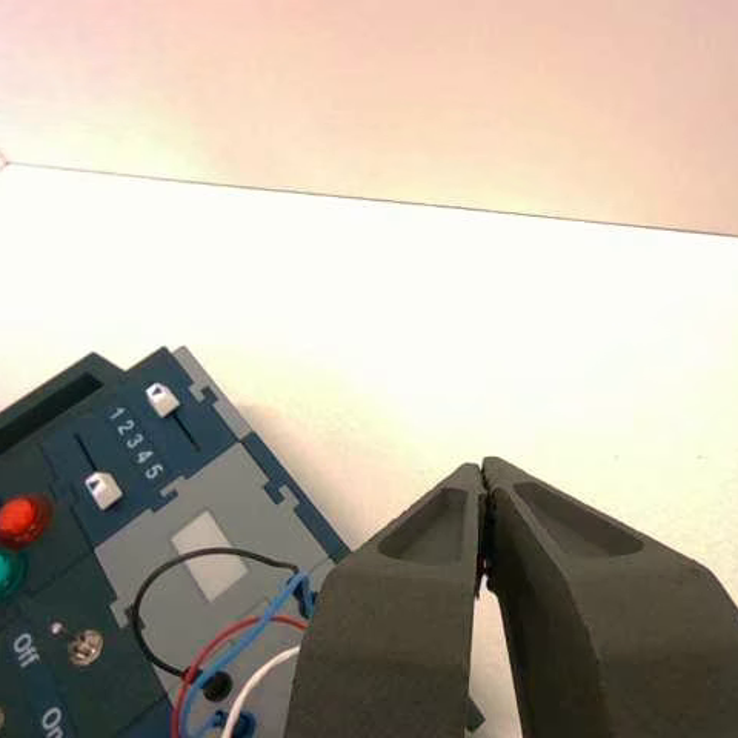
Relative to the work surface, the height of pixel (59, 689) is 8.7 cm.
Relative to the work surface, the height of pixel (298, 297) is 0.0 cm.
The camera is 40.3 cm above the work surface.
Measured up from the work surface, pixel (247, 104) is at 10.0 cm.
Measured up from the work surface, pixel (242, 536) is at 8.6 cm.
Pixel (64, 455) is 8.6 cm above the work surface.
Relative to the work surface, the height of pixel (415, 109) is 10.3 cm.
